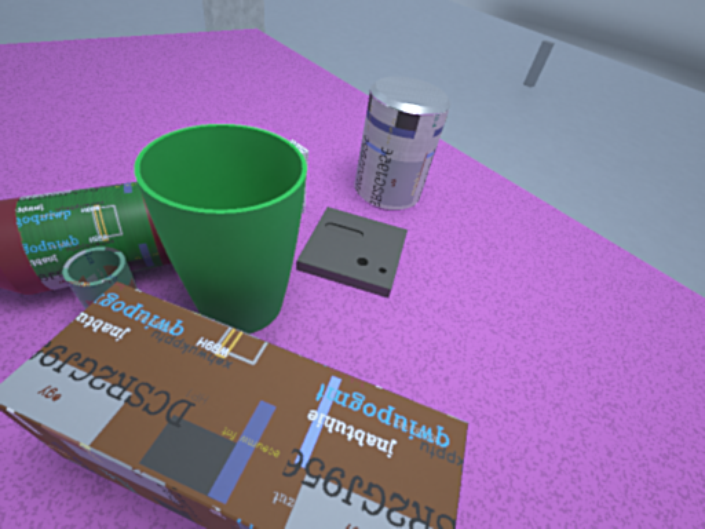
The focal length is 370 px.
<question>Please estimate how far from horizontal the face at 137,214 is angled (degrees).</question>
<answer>36 deg</answer>
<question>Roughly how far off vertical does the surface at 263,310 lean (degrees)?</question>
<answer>9 deg</answer>
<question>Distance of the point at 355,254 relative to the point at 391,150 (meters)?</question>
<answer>0.10 m</answer>
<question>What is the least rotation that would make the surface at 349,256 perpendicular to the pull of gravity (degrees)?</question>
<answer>1 deg</answer>
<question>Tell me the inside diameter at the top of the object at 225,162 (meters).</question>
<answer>0.08 m</answer>
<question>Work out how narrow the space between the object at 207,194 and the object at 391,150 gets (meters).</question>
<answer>0.13 m</answer>
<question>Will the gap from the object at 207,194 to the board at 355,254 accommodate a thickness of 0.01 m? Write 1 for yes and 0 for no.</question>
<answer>1</answer>
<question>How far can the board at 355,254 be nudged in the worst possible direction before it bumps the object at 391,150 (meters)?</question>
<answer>0.03 m</answer>
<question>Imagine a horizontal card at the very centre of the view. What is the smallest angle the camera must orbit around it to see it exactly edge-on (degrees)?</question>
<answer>45 deg</answer>
